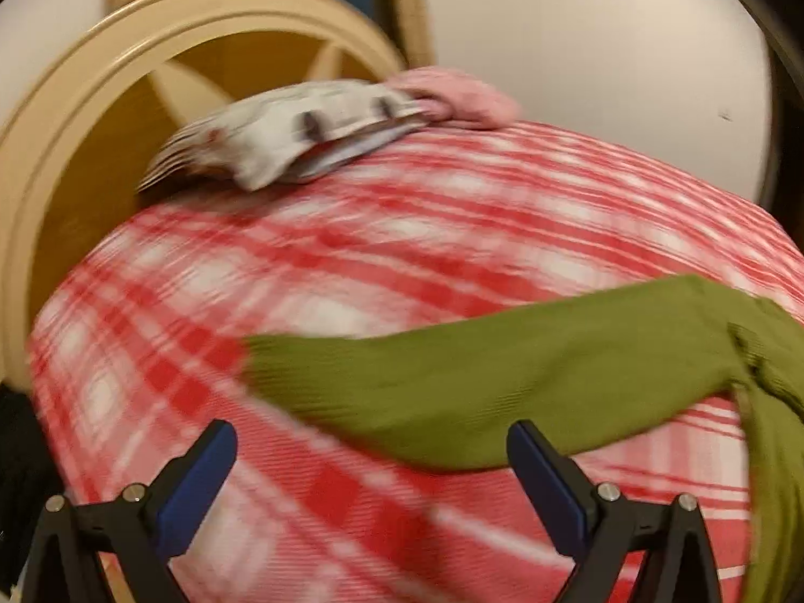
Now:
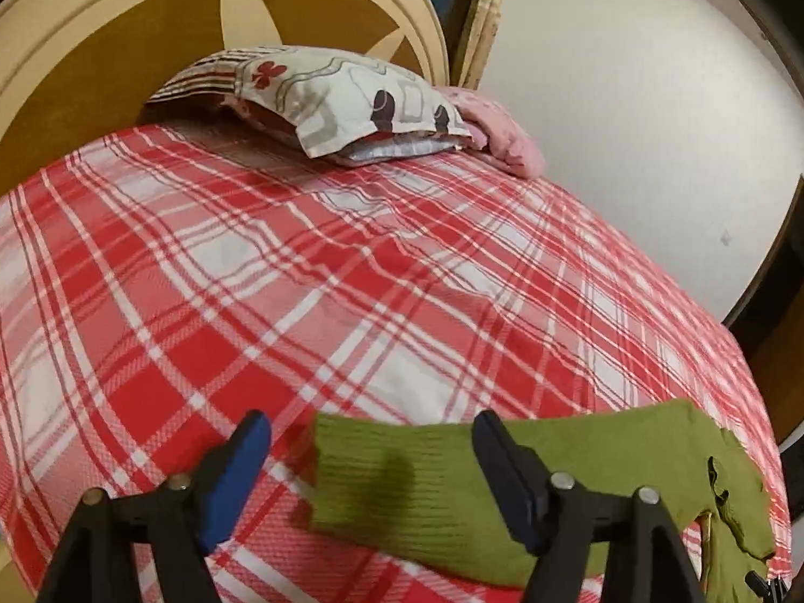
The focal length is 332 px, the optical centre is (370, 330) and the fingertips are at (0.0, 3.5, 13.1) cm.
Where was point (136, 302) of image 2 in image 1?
[152, 329]
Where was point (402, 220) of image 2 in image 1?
[348, 207]
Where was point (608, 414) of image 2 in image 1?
[558, 301]
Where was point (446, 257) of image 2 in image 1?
[385, 221]
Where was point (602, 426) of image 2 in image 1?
[560, 314]
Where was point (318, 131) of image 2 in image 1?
[258, 168]
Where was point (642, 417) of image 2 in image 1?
[619, 297]
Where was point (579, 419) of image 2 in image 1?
[519, 311]
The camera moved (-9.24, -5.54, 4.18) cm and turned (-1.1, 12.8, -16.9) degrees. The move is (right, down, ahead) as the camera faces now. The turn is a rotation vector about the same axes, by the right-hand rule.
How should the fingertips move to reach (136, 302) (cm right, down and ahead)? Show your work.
In image 1: (152, 329)
Lens distortion: too large to triangulate
Estimated depth ~ 15.5 cm
Right of the camera ~ -13.4 cm
Down from the camera ~ -1.6 cm
From the fingertips = (right, down, depth) - fingertips = (-13.4, -1.6, 15.5) - (0.0, 3.5, 13.1) = (-13.4, -5.1, 2.4) cm
Between the fingers? no
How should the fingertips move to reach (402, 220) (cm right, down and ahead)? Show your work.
In image 1: (348, 207)
Lens distortion: small
Without the rotation = (348, 207) rotated by (1.1, -12.8, 16.9) degrees = (312, 184)
Shift in x = 312 - 402 = -90 px
Pixels from centre = 312 - 370 = -58 px
Depth = (focal length * move right - pixels from centre * move ahead) / shift = (332 * (-9.24) - (-58) * 4.18) / (-90) = (-3067.68 - (-242.44)) / (-90) = -2825.24 / (-90) = 31.4 cm
Right of the camera ~ 3.1 cm
Down from the camera ~ -10.9 cm
From the fingertips = (right, down, depth) - fingertips = (3.1, -10.9, 31.4) - (0.0, 3.5, 13.1) = (3.1, -14.4, 18.3) cm
Between the fingers? no
